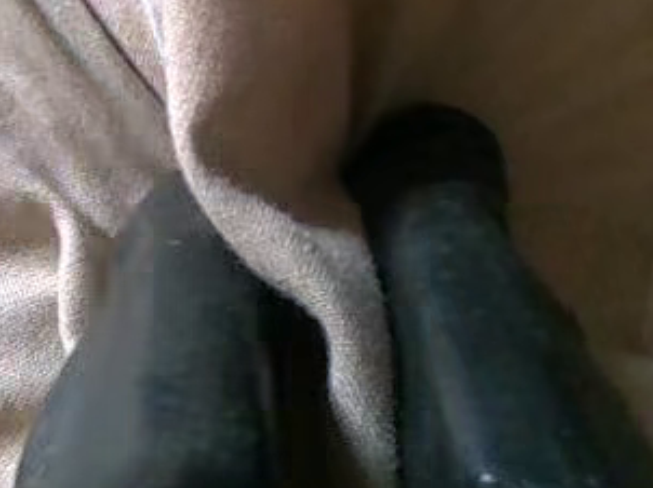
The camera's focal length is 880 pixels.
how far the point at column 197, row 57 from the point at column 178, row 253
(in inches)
Best guess: 0.6 inches.

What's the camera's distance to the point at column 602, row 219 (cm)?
It's about 11.0 centimeters away.

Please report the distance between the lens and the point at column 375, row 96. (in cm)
8.3 centimeters from the camera.

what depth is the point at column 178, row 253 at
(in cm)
The camera is 6.5 centimeters from the point at column 178, row 253.

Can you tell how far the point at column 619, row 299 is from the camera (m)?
Close to 0.110 meters.

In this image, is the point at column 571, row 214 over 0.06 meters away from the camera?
yes

